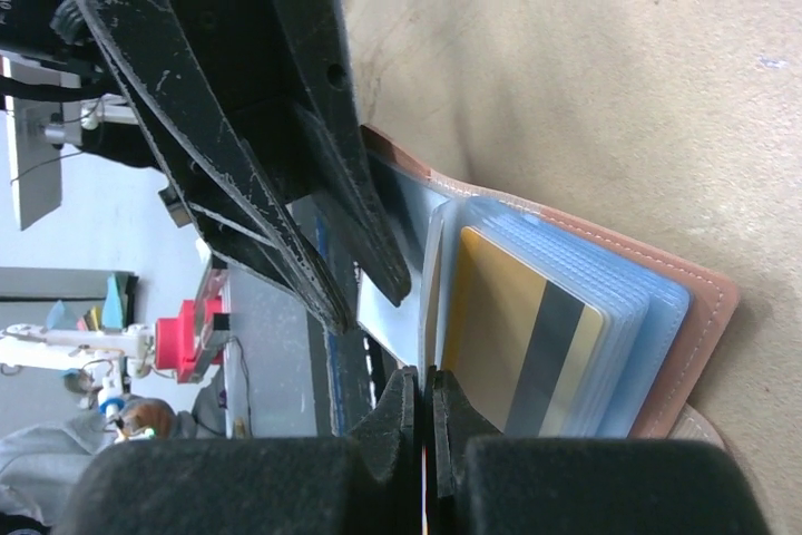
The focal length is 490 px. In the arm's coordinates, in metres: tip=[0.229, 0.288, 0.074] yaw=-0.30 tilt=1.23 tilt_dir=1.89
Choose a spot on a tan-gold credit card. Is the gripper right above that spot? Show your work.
Tan-gold credit card: at (522, 329)
Spot straight below the gripper: (481, 387)
Error right in the picture ≈ 0.023 m
Error up in the picture ≈ 0.018 m
Picture right, in the arm's axes = (cos(yaw), sin(yaw)) = (cos(-0.30), sin(-0.30)) = (0.955, -0.296)
Picture up, in the arm's axes = (-sin(yaw), cos(yaw)) = (0.296, 0.955)
Move = error right × picture right + error up × picture up = 0.023 × (0.955, -0.296) + 0.018 × (0.296, 0.955) = (0.027, 0.010) m
New position = tip + move = (0.229, 0.288) + (0.027, 0.010) = (0.256, 0.298) m
Distance to move = √(0.027² + 0.010²) = 0.029 m
Lined up (within 0.02 m)? 0.029 ≥ 0.02, so no
